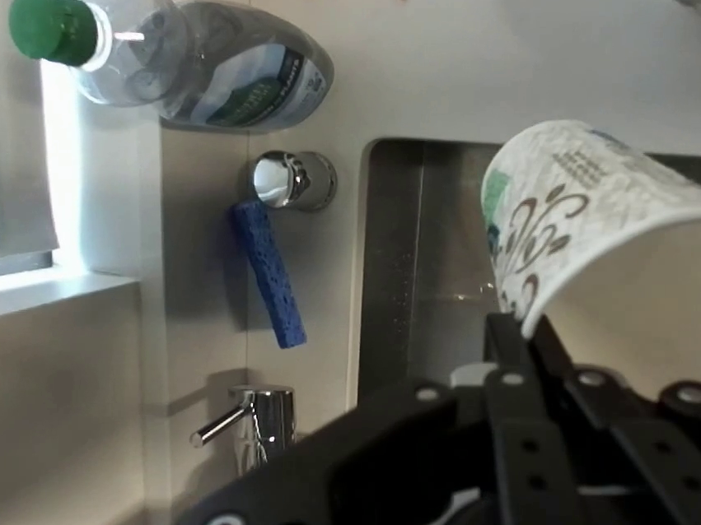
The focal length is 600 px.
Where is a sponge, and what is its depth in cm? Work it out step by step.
Location: (249, 216)
Edges: (244, 202), (290, 346)
Apparent size = √((290 - 244)² + (346 - 202)²) = 151 px
Real size ≈ 11.0 cm
Distance from the camera = focal length · real size / apparent size = 600 · 11.0 / 151 = 43.7 cm
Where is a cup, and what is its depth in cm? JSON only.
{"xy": [681, 285], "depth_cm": 20.3}
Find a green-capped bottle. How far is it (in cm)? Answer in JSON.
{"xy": [208, 59], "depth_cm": 32.6}
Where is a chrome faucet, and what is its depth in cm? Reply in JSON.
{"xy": [264, 413], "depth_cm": 44.6}
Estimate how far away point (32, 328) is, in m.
0.358
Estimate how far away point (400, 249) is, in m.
0.598
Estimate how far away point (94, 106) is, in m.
0.411
